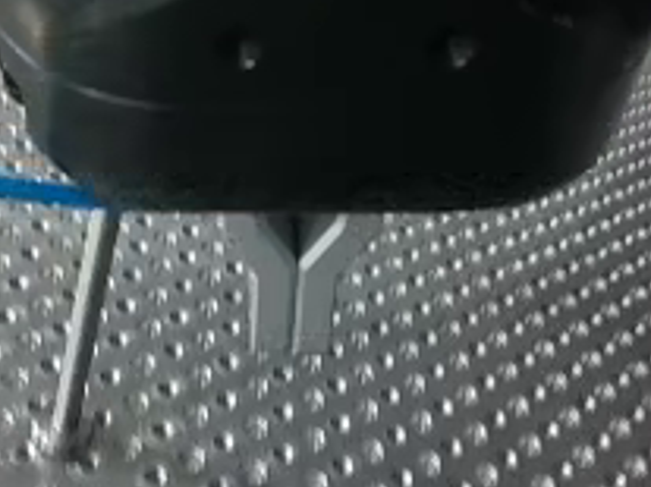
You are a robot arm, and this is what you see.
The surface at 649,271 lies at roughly 19.1 in from the camera.
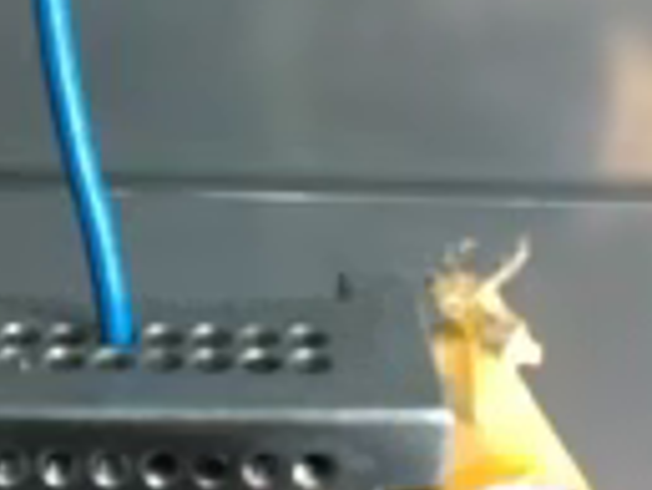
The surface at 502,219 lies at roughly 9.2 in from the camera.
